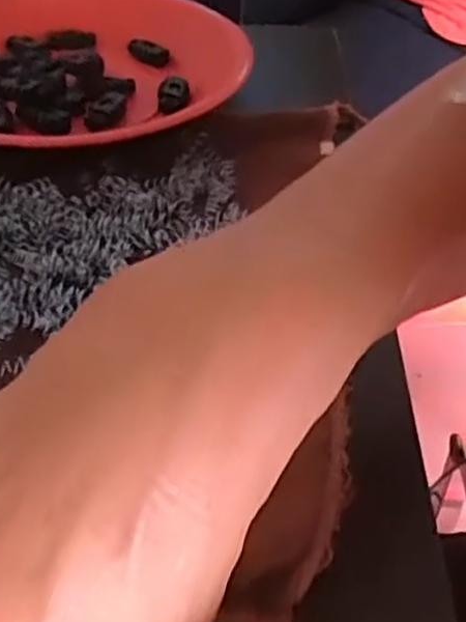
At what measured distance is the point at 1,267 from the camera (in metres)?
0.302

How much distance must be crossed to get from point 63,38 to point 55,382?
35.7 cm

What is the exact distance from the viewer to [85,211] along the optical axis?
1.054 ft

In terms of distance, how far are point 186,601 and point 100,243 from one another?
7.60 inches

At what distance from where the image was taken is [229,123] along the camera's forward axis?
1.208 feet

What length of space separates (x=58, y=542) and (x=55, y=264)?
18.3 cm

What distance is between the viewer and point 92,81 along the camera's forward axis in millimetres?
403

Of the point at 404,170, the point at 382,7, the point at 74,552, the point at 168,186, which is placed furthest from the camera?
the point at 382,7

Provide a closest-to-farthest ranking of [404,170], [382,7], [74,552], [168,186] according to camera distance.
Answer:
[74,552] → [404,170] → [168,186] → [382,7]

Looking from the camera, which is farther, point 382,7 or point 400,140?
point 382,7

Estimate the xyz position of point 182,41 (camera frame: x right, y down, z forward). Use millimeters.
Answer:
(-30, -161, 443)

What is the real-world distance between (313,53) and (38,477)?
0.880 metres

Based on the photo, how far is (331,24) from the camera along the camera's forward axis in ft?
3.027

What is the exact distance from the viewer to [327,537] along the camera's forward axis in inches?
9.04

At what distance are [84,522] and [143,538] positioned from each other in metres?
0.011

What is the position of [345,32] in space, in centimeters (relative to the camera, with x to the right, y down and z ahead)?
(14.2, -35.0, 91.9)

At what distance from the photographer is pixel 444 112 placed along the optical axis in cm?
21.3

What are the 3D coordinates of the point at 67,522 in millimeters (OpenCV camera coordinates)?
(-28, 36, 135)

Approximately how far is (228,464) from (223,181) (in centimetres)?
22.0

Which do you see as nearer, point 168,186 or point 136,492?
point 136,492

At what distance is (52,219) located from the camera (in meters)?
0.318

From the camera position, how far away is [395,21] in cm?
91.3
